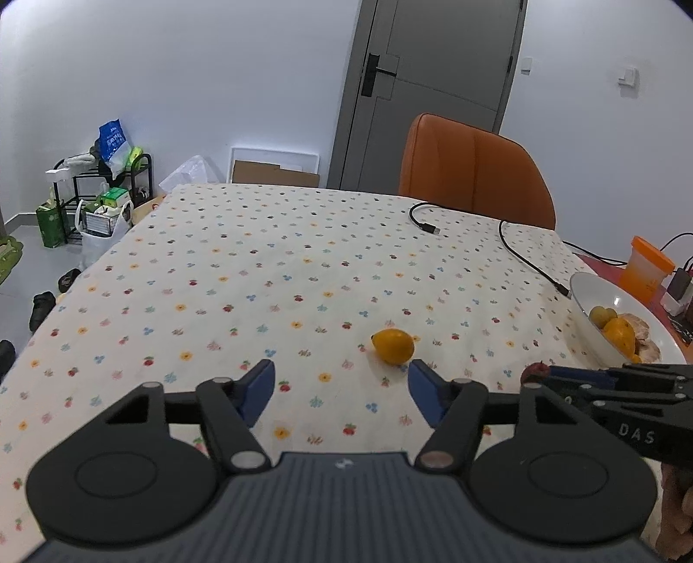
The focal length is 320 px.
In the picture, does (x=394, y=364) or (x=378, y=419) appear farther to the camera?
(x=394, y=364)

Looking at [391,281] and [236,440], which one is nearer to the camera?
[236,440]

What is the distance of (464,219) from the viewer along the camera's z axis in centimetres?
47.8

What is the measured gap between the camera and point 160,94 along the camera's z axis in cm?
120.5

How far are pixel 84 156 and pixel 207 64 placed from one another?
2.648 feet

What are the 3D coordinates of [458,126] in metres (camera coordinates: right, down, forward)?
(0.247, -0.350, 0.601)

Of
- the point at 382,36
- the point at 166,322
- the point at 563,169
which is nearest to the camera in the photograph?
the point at 166,322

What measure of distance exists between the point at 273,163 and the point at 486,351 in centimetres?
149.3

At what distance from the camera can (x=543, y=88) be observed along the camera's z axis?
1.065 m

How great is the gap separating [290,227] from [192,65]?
1465mm

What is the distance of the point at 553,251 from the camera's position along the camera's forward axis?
473mm

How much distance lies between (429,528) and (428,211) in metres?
0.471

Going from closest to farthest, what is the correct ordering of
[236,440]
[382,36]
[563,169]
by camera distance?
1. [236,440]
2. [563,169]
3. [382,36]

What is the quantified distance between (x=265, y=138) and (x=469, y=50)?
1.147 metres

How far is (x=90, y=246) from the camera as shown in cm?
116.3

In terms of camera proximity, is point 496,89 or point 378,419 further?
point 496,89

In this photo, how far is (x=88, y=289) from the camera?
0.201 meters

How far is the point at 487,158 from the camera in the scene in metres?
0.634

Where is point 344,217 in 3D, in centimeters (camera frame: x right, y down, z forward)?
(0.1, -8.9, 39.3)

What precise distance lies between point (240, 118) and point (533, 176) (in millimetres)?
1320

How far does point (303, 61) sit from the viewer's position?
4.041 feet

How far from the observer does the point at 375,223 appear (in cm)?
39.4

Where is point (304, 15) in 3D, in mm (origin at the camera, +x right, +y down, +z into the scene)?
(-185, -1275, 1089)
